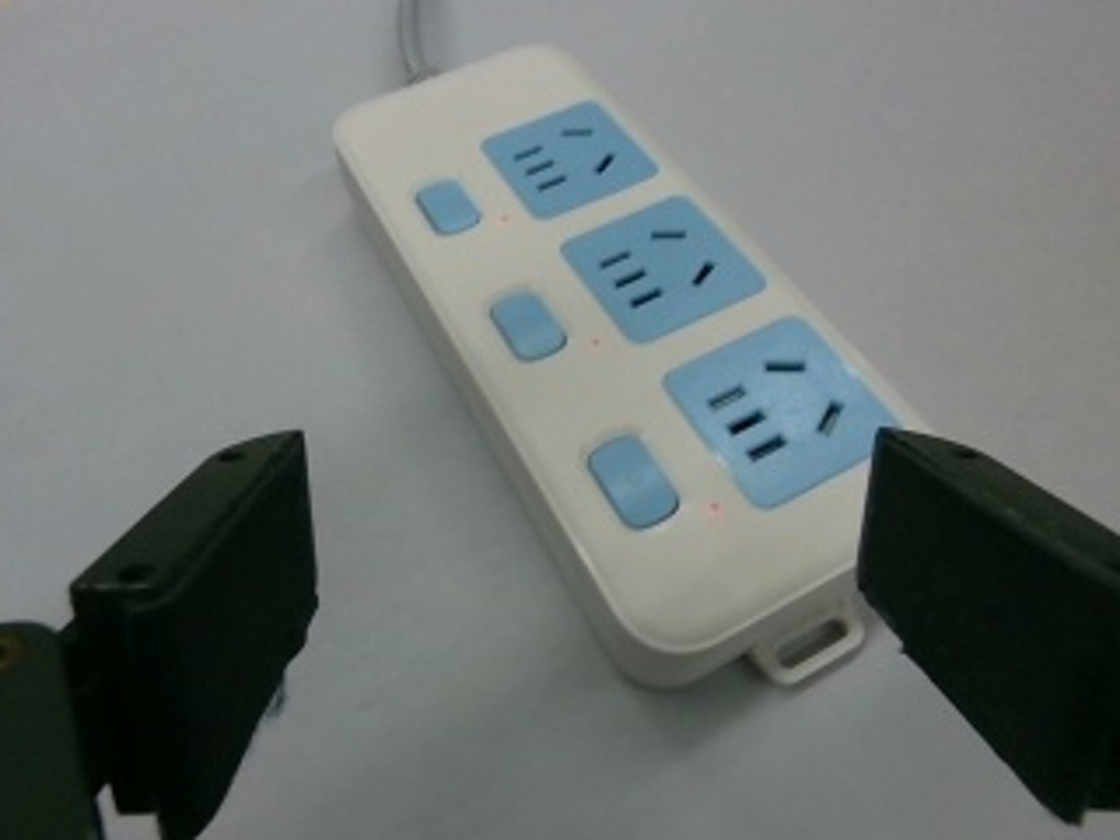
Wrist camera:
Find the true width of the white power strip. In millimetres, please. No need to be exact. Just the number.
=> 71
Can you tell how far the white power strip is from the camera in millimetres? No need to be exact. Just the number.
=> 148
